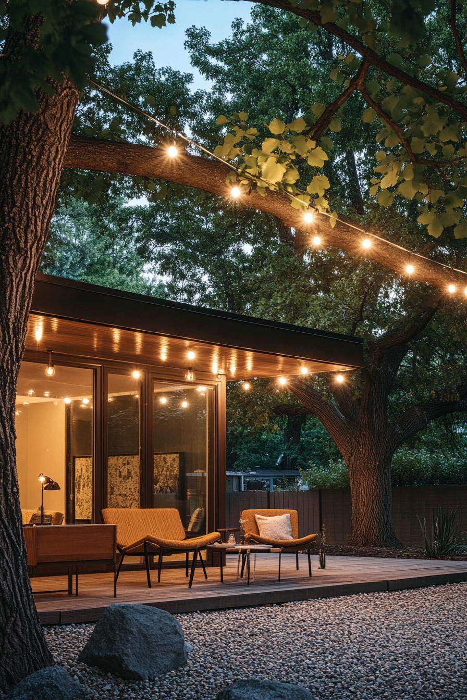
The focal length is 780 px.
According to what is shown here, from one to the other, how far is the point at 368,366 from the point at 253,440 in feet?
56.1

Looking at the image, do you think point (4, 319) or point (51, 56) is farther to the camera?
point (4, 319)

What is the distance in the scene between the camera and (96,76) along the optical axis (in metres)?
10.9

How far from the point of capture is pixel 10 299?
3771mm

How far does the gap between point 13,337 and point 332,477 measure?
1332 cm

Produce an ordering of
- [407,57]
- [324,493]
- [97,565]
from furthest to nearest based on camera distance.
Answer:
1. [324,493]
2. [407,57]
3. [97,565]

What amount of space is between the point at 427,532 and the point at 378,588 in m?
7.25

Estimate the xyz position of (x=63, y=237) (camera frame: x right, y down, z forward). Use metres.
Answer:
(-6.28, -4.17, 28.89)

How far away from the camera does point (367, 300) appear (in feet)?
39.6

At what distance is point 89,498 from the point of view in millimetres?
8922

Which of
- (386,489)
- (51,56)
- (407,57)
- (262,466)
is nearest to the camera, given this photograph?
(51,56)

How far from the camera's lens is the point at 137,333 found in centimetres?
756

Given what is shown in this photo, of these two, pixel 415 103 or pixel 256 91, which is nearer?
pixel 415 103

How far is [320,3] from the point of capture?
3467mm

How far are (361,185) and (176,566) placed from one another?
26.7 feet

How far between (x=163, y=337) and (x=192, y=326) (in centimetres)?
34

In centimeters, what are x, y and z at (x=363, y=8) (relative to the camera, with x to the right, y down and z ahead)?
(63, -165, 376)

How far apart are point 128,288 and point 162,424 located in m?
19.7

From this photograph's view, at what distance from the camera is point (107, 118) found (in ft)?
37.5

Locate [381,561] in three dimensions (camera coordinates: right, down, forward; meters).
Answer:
(2.03, 2.91, 10.71)

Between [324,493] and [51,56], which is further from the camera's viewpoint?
[324,493]

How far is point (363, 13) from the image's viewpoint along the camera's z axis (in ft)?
12.3

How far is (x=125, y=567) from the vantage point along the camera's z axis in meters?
9.05
